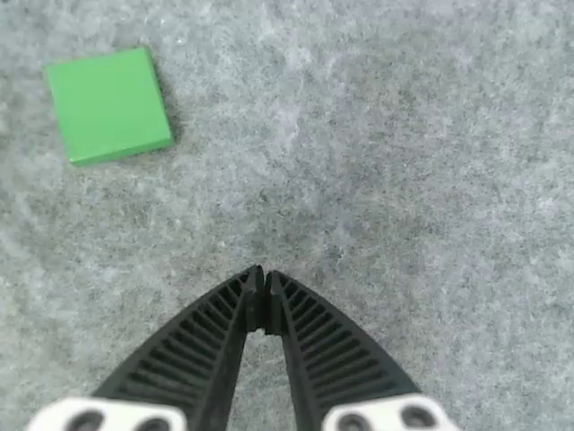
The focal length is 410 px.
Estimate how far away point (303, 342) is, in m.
0.097
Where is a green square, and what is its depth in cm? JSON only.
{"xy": [108, 104], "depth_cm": 14.2}
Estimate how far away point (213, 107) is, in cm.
15.4
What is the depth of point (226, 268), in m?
0.147
